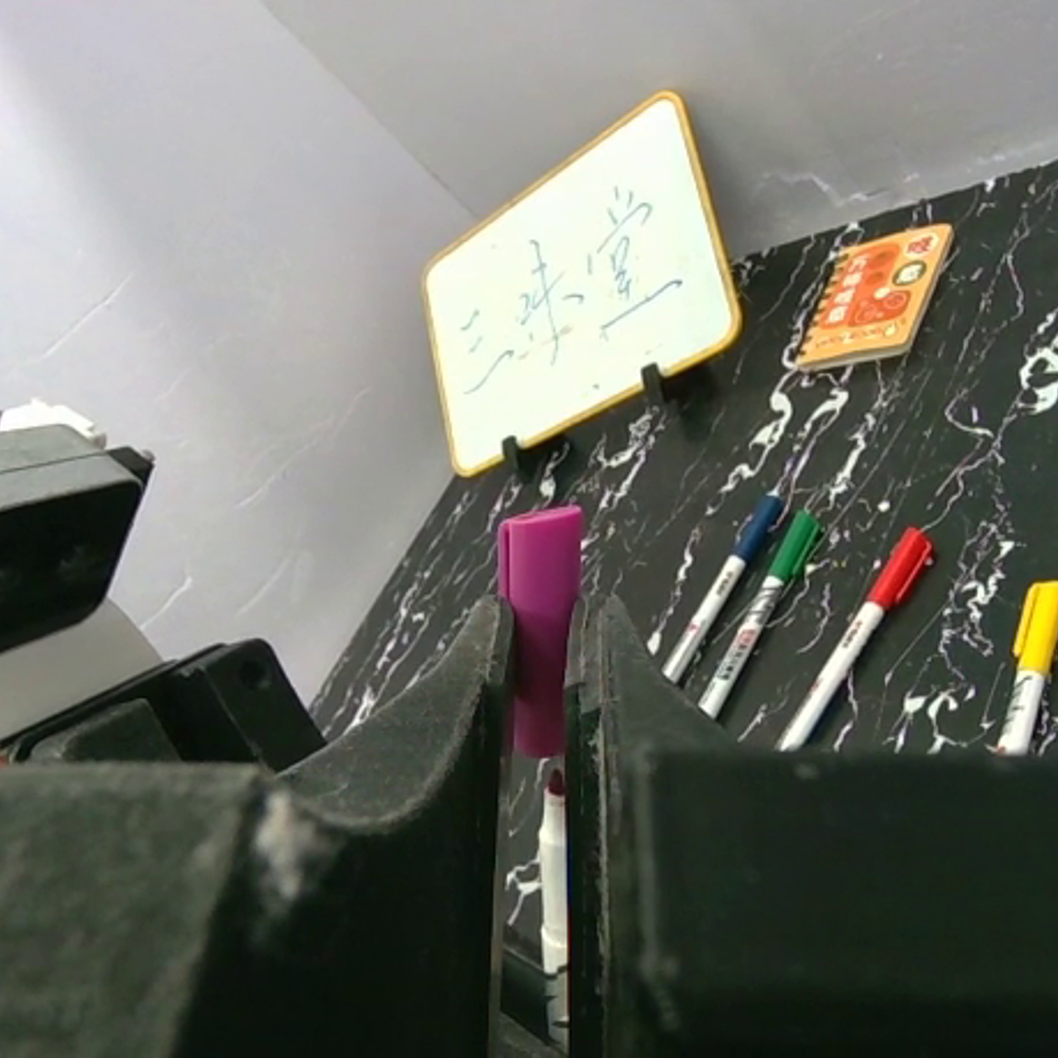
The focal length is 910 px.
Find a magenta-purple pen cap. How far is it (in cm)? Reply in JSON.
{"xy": [540, 540], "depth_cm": 14.1}
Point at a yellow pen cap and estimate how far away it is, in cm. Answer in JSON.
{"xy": [1047, 598], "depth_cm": 35.5}
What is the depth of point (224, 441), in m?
0.777
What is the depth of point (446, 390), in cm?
80.1
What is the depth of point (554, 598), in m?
0.142
